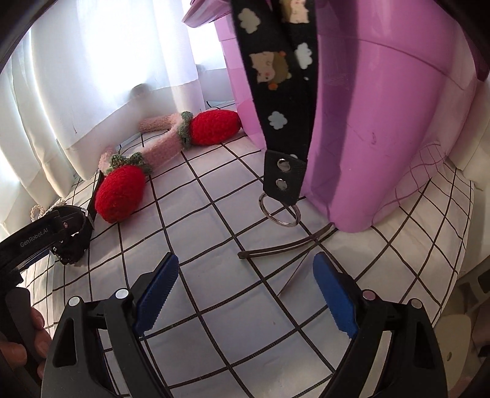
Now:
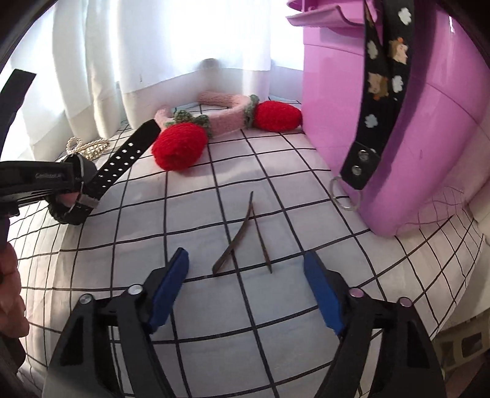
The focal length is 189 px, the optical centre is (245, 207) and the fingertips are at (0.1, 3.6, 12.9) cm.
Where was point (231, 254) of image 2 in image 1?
[191, 297]
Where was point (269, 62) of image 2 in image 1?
[196, 71]
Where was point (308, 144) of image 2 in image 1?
[252, 147]
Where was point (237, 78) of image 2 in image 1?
[169, 97]
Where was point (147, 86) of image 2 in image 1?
[83, 135]
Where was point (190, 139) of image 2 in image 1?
[124, 186]
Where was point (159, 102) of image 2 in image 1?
[101, 146]
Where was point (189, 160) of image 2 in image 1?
[129, 207]
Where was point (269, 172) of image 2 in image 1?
[213, 195]
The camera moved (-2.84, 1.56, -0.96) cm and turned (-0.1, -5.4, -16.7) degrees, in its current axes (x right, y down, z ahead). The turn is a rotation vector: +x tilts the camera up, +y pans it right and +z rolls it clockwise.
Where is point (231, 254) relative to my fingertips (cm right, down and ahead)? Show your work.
In image 1: (191, 297)
Lens distortion: too large to triangulate
Depth by eye ≈ 11.0 cm
Right of the camera = (x − centre x) × depth / focal length = (231 − 245) × 11.0 / 189 = -0.8 cm
Down from the camera = (y − centre y) × depth / focal length = (254 − 207) × 11.0 / 189 = 2.7 cm
From the fingertips = (right, down, depth) − fingertips = (-0.8, 2.7, 11.0) − (0.1, 3.6, 12.9) = (-0.9, -0.9, -1.9) cm
If I closed now, would that point be between the fingertips? maybe
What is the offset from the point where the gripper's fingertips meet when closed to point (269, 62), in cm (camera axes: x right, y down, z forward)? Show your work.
In image 1: (196, 71)
Lens distortion: too large to triangulate
Depth by eye ≈ 21.2 cm
Right of the camera ≈ 3.5 cm
Down from the camera ≈ -21.0 cm
From the fingertips = (right, down, depth) − fingertips = (3.5, -21.0, 21.2) − (0.1, 3.6, 12.9) = (3.4, -24.6, 8.3) cm
If I closed now, would that point be between the fingertips? no
